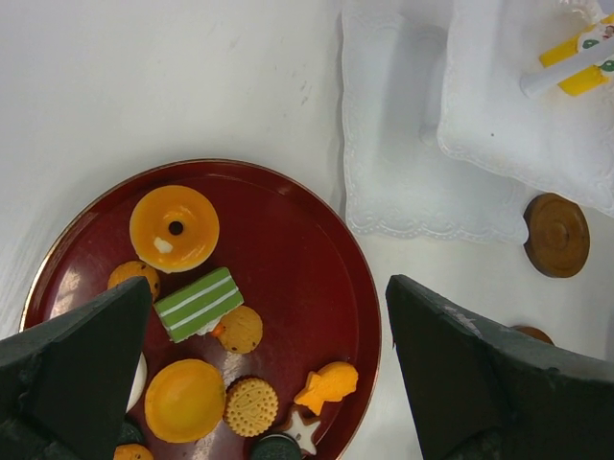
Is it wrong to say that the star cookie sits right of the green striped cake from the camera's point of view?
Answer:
no
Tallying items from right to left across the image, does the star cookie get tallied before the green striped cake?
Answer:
yes
